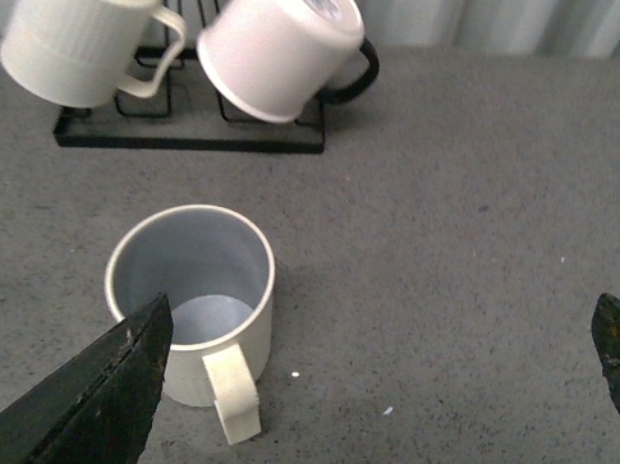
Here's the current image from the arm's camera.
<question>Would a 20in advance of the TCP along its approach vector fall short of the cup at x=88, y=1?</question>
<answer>no</answer>
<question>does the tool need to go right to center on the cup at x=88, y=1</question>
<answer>no</answer>
